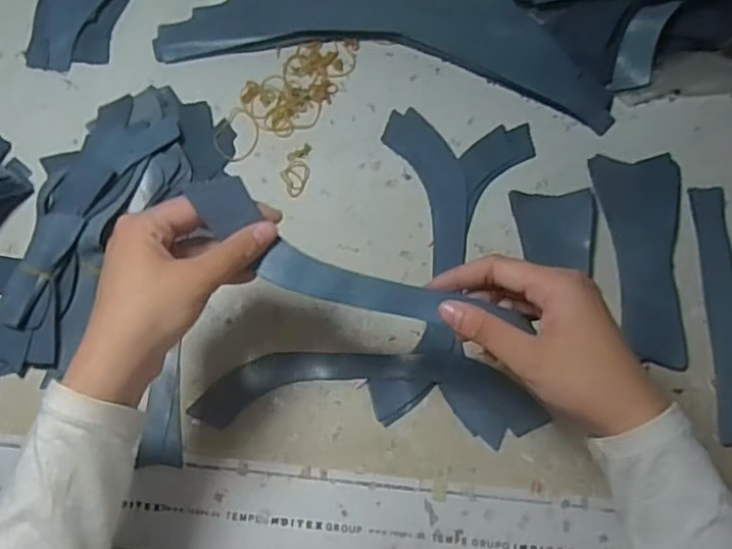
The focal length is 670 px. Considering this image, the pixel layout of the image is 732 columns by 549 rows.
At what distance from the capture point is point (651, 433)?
0.325 m

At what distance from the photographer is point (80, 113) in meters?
0.545

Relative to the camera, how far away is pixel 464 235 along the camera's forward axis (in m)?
0.523

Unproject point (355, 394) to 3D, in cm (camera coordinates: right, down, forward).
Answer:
(-0.8, 8.6, 48.3)

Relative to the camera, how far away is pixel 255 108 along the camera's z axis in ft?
1.802

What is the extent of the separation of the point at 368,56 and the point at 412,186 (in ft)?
0.403

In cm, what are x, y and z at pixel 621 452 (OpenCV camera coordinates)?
(12.5, 8.8, 33.8)

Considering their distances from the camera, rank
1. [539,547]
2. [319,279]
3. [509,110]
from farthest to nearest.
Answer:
[509,110] → [539,547] → [319,279]

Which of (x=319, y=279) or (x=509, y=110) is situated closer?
(x=319, y=279)

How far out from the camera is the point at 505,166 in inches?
21.33

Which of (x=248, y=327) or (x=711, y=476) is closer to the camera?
(x=711, y=476)

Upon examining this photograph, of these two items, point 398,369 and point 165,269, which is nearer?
point 165,269

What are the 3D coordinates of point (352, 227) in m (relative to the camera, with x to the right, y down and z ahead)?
(-0.011, -0.037, 0.527)

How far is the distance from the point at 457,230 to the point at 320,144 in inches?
5.17

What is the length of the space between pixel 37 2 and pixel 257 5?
0.191 metres

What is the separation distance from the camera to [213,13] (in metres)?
0.568

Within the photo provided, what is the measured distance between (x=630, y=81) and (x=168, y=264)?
408 millimetres

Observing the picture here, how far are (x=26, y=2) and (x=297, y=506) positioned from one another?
1.583 feet

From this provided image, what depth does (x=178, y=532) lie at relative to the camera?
1.474 ft

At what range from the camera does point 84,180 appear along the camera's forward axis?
1.540 ft

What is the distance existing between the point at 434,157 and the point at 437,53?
96 mm

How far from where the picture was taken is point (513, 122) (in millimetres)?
557

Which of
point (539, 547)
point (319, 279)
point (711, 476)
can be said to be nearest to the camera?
point (711, 476)
